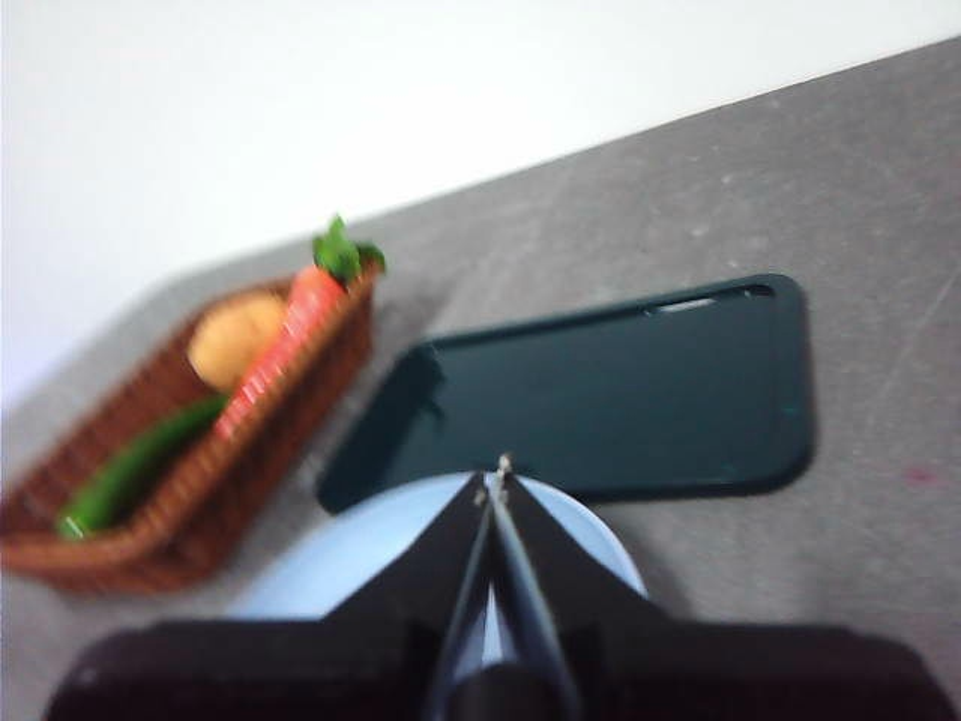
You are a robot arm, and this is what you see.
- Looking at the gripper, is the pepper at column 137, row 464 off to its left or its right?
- Left.
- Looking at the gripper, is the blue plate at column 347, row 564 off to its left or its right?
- Left.
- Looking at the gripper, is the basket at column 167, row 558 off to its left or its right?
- Left.
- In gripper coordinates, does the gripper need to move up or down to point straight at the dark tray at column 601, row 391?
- Down.
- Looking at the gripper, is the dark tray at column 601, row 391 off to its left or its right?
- Right.
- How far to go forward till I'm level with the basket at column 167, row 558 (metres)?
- 0.173 metres.
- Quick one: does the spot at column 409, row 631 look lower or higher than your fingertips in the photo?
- Lower.
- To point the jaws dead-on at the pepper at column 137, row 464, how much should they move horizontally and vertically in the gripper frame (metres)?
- Left by 0.231 metres, then down by 0.153 metres.
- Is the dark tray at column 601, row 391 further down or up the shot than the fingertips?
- Up.
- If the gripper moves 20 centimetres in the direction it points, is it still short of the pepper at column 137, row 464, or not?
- Yes.
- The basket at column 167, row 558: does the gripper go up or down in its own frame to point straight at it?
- Down.
